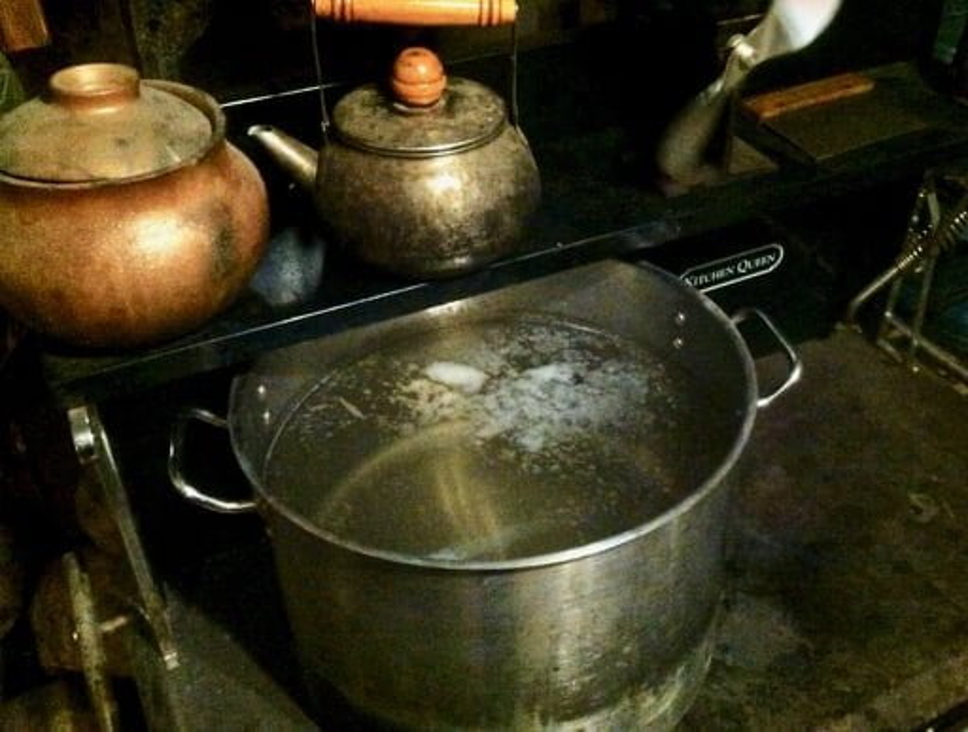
> How much distance separates the camera from the metal bracket @ (125,522)? Measure in cm. Roughly is fine. Just the number.
102
> How much distance separates the camera from the metal nameplate on stove @ (734,267)? Measure in cm. Roughly is fine. Just the number.
128
> How much distance separates the camera from the pot rim @ (558,555)? Measure in cm. Roughly is fine. Just the number.
88
> How much distance separates the camera from the surface at (740,263)? Measure in cm. Roughly is fine. Just the number.
128
